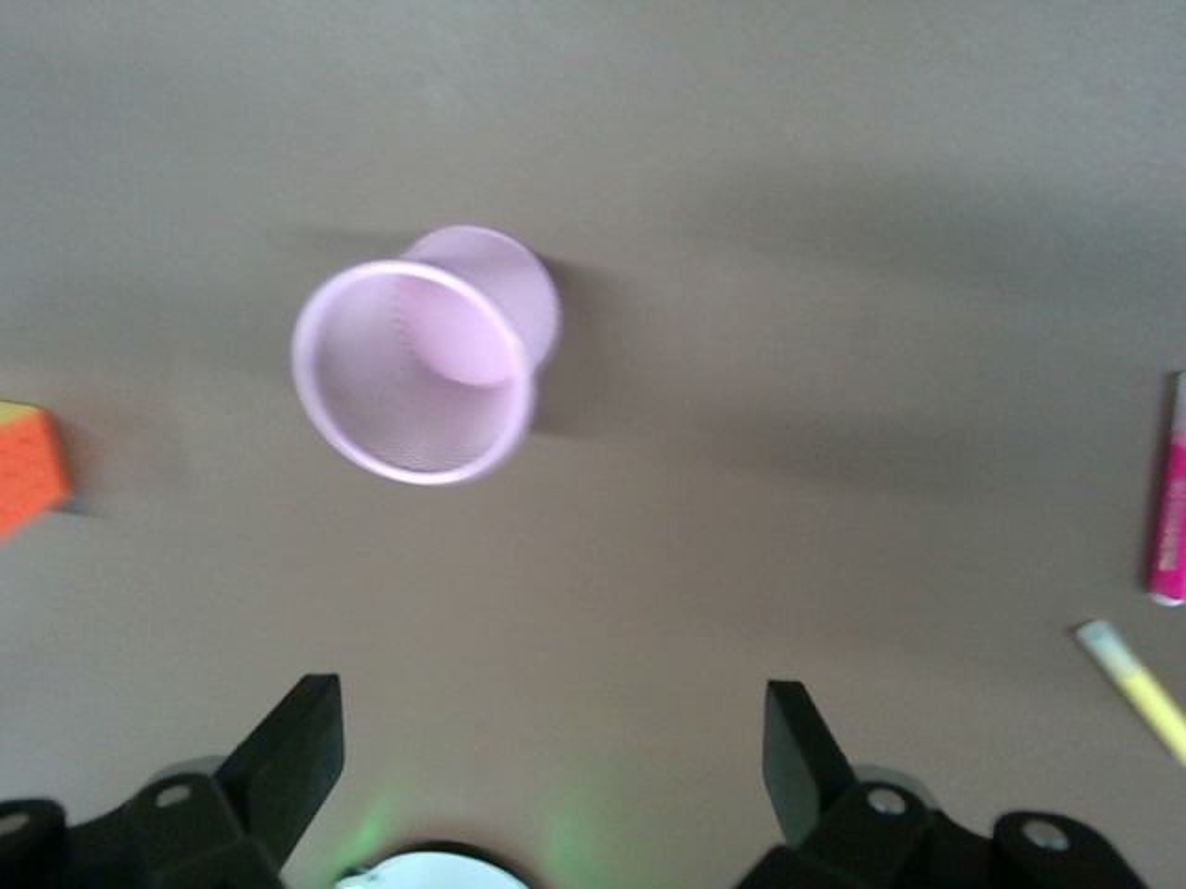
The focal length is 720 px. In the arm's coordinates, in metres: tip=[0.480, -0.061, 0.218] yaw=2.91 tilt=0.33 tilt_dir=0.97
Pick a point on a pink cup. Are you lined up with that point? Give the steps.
Pink cup: at (421, 347)
Spot straight below the gripper: (630, 405)
Gap right in the image: about -0.105 m
Gap up in the image: about 0.031 m
Image right, in the arm's axes = (cos(yaw), sin(yaw)) = (cos(2.91), sin(2.91)) = (-0.973, 0.230)
Image up, in the arm's axes = (-sin(yaw), cos(yaw)) = (-0.230, -0.973)
Move = gap right * image right + gap up * image up = -0.105 * (-0.973, 0.230) + 0.031 * (-0.230, -0.973) = (0.095, -0.054) m
Goal = tip + move = (0.480, -0.061) + (0.095, -0.054) = (0.575, -0.115) m
Distance to move = sqrt(0.095^2 + (-0.054)^2) = 0.109 m
Lined up (within 0.02 m)? 0.109 >= 0.02, so no
